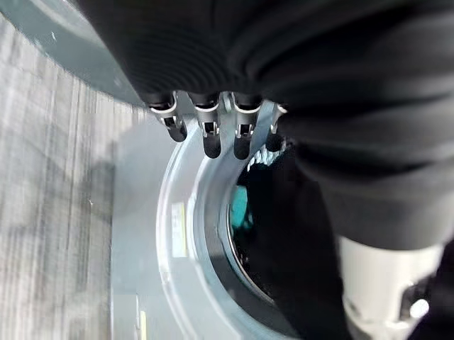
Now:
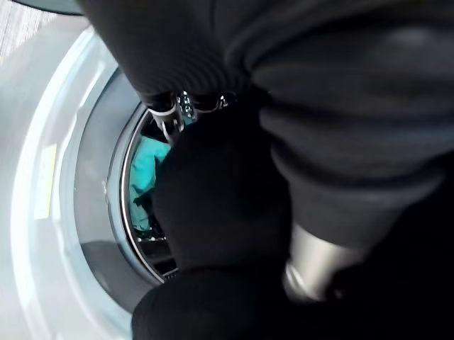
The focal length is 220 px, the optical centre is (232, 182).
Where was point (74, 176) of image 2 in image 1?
[197, 225]
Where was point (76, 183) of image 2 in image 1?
[199, 230]
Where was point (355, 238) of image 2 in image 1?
on the gripper
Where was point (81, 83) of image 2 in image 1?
[197, 158]
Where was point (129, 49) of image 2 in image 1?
on the gripper
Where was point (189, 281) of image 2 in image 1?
on the gripper
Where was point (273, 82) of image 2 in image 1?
on the gripper
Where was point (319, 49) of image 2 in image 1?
on the gripper
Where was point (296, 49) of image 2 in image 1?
on the gripper
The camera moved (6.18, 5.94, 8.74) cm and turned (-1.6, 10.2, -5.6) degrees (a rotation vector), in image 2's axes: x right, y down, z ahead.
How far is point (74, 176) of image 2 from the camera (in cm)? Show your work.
Match in image 1: (197, 225)
Lens distortion: small
With the camera's turn undone = (197, 225) rotated by (1.6, -10.2, 5.6) degrees = (152, 215)
Disparity in x = 152 - 74 = 78 px
Pixels from centre = 152 - 232 = -80 px
Depth = (focal length · move right - pixels from centre · move ahead) / disparity = (220 · 6.18 - (-80) · 8.74) / 78 = (1359.6 - (-699.2)) / 78 = 2058.8 / 78 = 26.4 cm
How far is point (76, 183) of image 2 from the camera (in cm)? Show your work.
Match in image 1: (199, 230)
Lens distortion: small
With the camera's turn undone = (199, 230) rotated by (1.6, -10.2, 5.6) degrees = (153, 220)
Disparity in x = 153 - 76 = 77 px
Pixels from centre = 153 - 232 = -79 px
Depth = (focal length · move right - pixels from centre · move ahead) / disparity = (220 · 6.18 - (-79) · 8.74) / 77 = (1359.6 - (-690.46)) / 77 = 2050.06 / 77 = 26.6 cm
